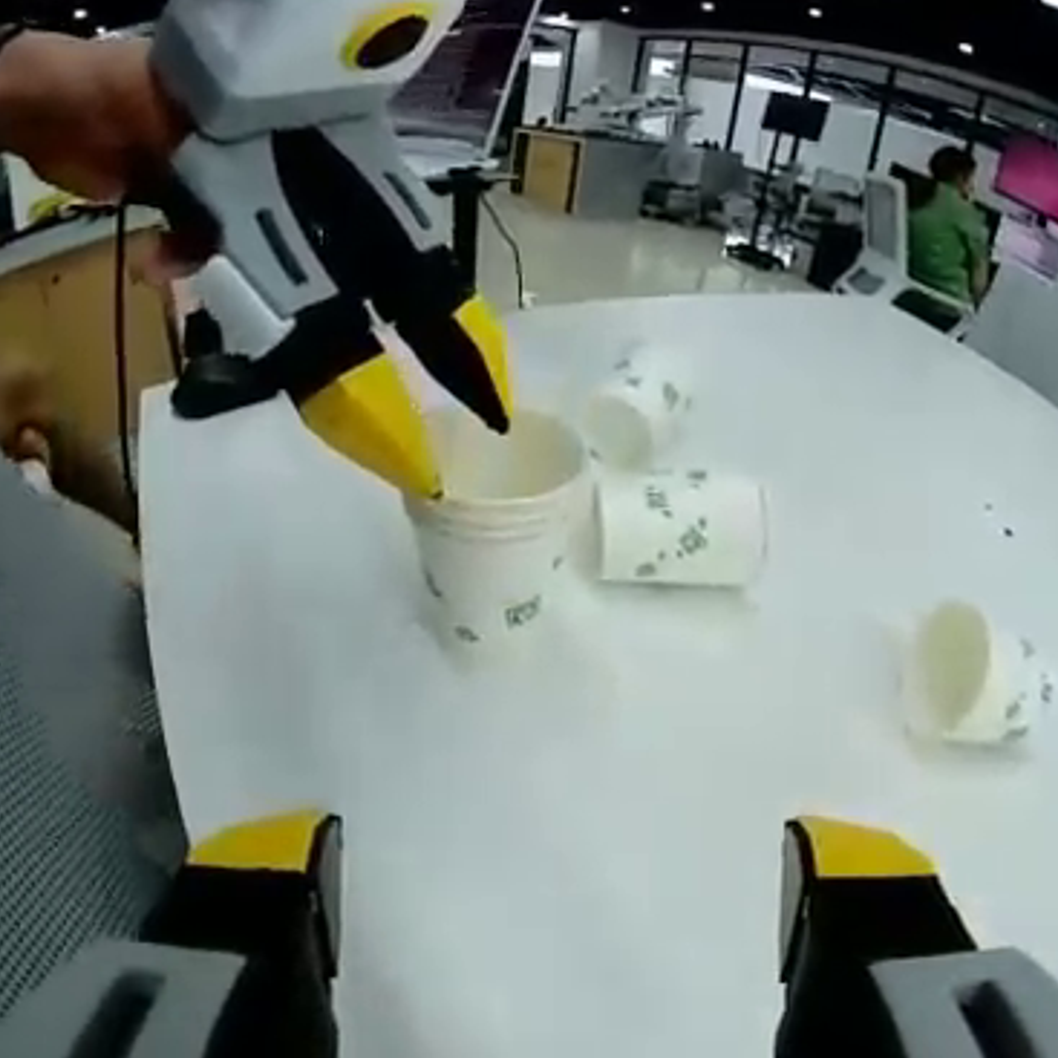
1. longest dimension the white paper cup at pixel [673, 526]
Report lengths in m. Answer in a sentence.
Measured along its longest side, the white paper cup at pixel [673, 526] is about 0.084 m.
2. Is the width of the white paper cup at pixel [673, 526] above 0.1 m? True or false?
False
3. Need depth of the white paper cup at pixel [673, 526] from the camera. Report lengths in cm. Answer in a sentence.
The distance from the camera to the white paper cup at pixel [673, 526] is 29.2 cm.
